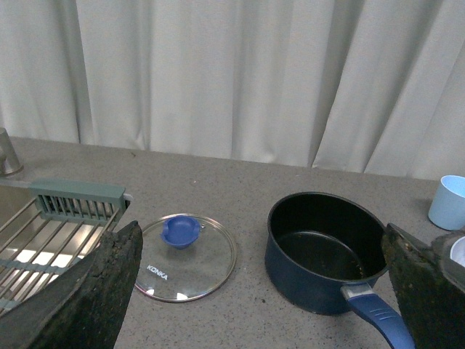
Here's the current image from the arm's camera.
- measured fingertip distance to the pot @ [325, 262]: 15.5 inches
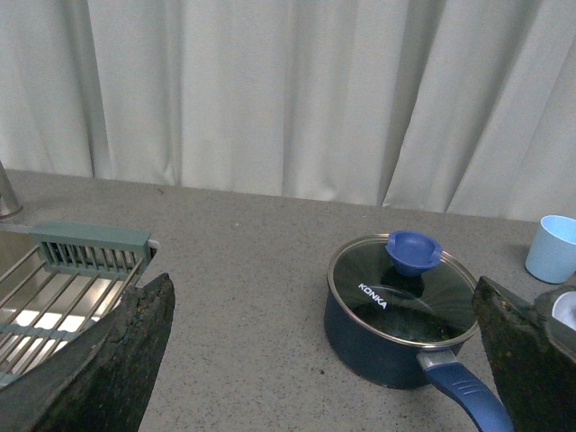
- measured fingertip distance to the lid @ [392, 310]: 11.2 inches
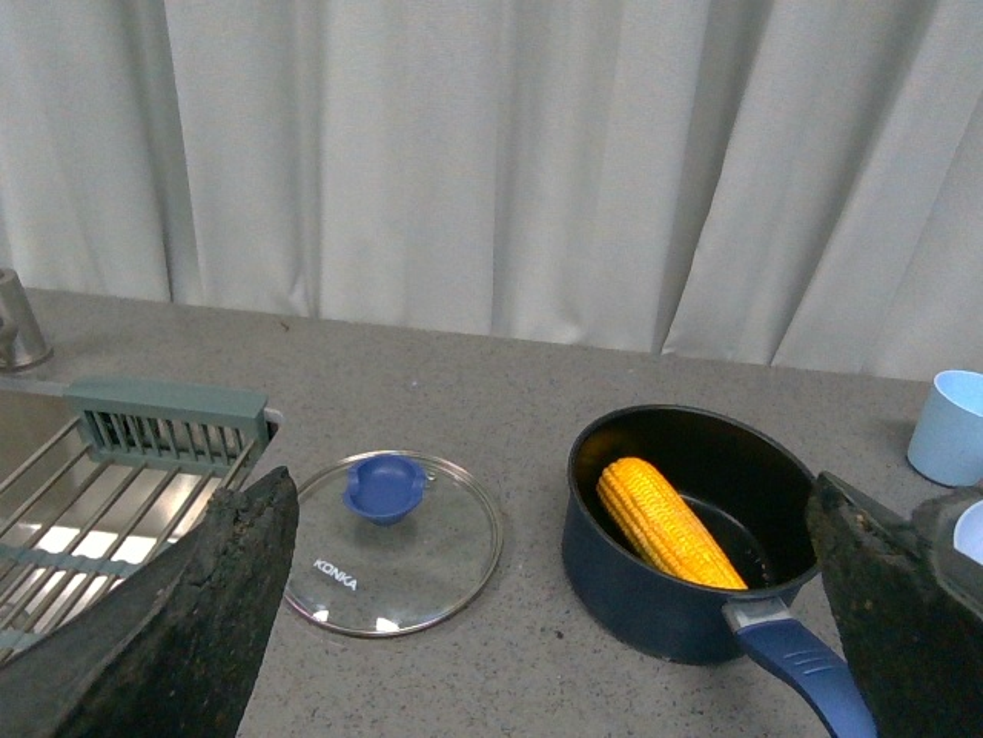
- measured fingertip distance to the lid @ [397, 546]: 14.7 inches
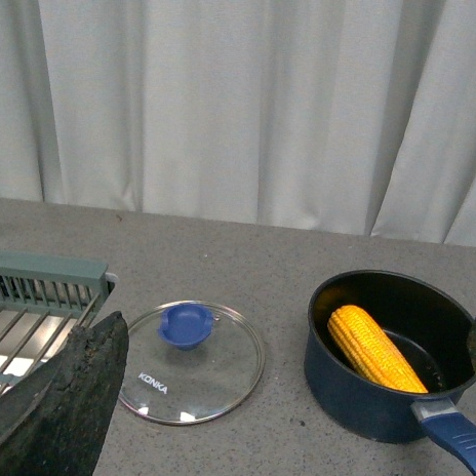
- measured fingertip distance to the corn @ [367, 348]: 13.3 inches
